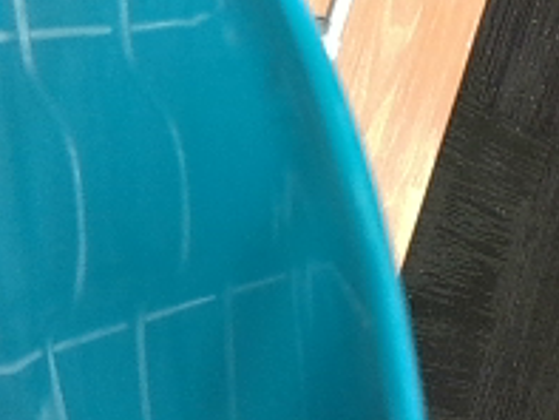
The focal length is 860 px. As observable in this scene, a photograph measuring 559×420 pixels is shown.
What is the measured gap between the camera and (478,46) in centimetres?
139.6

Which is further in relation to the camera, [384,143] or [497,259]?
[497,259]

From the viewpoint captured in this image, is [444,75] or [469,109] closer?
[444,75]

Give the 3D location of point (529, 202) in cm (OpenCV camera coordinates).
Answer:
(45.5, -1.2, 155.5)

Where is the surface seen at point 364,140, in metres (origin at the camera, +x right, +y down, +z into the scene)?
(0.037, -0.030, 0.374)

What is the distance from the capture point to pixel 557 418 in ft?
5.713

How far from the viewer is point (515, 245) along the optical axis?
1557 mm

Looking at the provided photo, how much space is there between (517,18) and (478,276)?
17.85 inches

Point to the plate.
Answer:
(134, 208)

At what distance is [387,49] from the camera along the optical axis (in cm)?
37.3

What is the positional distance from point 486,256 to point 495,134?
22.0 centimetres

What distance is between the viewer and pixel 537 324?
164.3cm

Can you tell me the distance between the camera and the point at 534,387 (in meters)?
1.680

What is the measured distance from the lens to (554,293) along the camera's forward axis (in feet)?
5.430

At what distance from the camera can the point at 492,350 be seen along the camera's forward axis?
158.2 cm

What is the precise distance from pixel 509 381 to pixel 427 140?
4.376 feet

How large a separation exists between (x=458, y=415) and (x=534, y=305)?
257 millimetres
